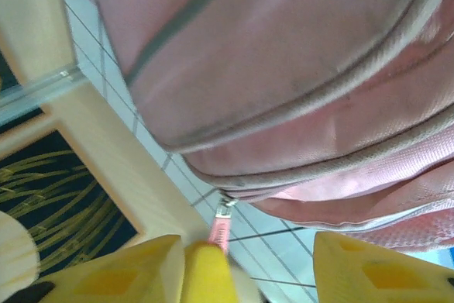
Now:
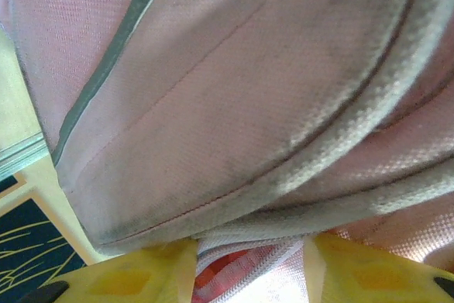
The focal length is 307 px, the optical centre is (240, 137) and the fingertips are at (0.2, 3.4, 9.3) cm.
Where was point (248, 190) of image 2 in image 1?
[306, 99]
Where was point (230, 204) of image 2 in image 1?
[294, 108]
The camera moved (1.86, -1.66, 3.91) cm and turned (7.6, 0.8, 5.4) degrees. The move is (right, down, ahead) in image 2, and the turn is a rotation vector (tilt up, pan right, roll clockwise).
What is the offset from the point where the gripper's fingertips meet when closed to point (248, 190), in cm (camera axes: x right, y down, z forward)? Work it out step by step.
Same point in image 1: (306, 99)
Lens distortion: small
With the camera's turn undone = (306, 99) rotated by (-7.6, -0.8, -5.4) degrees = (299, 134)
Disparity in y = 134 - 190 = -56 px
Pixels from centre = 134 - 137 = -3 px
Depth = (focal length · move down - pixels from centre · move ahead) / disparity = (307 · (-1.66) - (-3) · 3.91) / (-56) = (-509.62 - (-11.73)) / (-56) = -497.89 / (-56) = 8.9 cm
Right of the camera = (x - centre x) · depth / focal length = (248 - 240) · 8.9 / 307 = 0.2 cm
Down from the camera = (y - centre y) · depth / focal length = (190 - 137) · 8.9 / 307 = 1.5 cm
Offset = (right, down, depth) - fingertips = (0.2, 1.5, 8.9) - (0.2, 3.4, 9.3) = (0.0, -1.9, -0.4) cm
Is that point where the fingertips would close? no
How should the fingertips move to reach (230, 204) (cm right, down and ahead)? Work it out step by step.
Same point in image 1: (294, 108)
Lens distortion: small
With the camera's turn undone = (294, 108) rotated by (-7.6, -0.8, -5.4) degrees = (288, 144)
Disparity in y = 144 - 204 = -60 px
Pixels from centre = 144 - 137 = 7 px
Depth = (focal length · move down - pixels from centre · move ahead) / disparity = (307 · (-1.66) - 7 · 3.91) / (-60) = (-509.62 - 27.37) / (-60) = -536.99 / (-60) = 8.9 cm
Right of the camera = (x - centre x) · depth / focal length = (230 - 240) · 8.9 / 307 = -0.3 cm
Down from the camera = (y - centre y) · depth / focal length = (204 - 137) · 8.9 / 307 = 1.9 cm
Offset = (right, down, depth) - fingertips = (-0.3, 1.9, 8.9) - (0.2, 3.4, 9.3) = (-0.5, -1.5, -0.4) cm
Is that point where the fingertips would close? maybe
